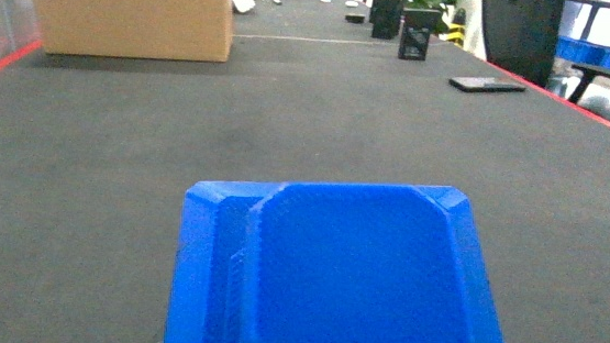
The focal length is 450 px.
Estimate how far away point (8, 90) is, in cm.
87.0
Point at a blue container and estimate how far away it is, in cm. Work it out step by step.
Position in the image: (387, 316)
Endpoints: (168, 320), (496, 320)
Size in pixels = 496 − 168 = 328 px
Real size ≈ 4.9 cm
Distance from the camera = focal length × real size / size in pixels = 450 × 4.9 / 328 = 6.7 cm
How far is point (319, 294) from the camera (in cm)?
6.3
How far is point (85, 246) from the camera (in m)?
0.462
